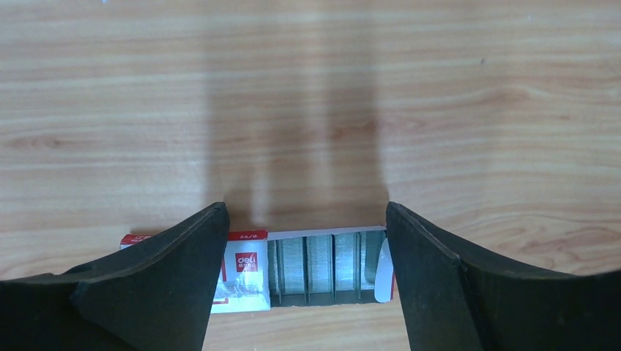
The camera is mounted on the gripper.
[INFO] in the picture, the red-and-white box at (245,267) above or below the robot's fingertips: below
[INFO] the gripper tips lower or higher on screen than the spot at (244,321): higher
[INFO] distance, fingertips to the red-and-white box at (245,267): 3.5 centimeters
